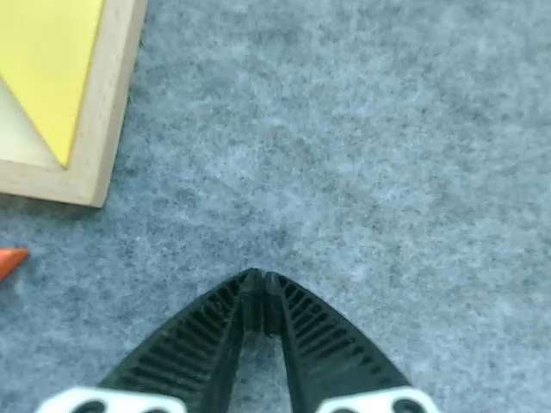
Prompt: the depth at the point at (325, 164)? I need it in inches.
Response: ~4.8 in

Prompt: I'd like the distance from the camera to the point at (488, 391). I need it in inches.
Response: ~4.6 in

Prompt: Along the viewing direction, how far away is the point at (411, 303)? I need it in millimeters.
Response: ~120 mm

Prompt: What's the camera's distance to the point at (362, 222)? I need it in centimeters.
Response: ~12.2 cm

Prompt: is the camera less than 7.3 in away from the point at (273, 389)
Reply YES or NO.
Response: YES

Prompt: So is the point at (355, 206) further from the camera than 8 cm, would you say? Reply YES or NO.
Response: YES

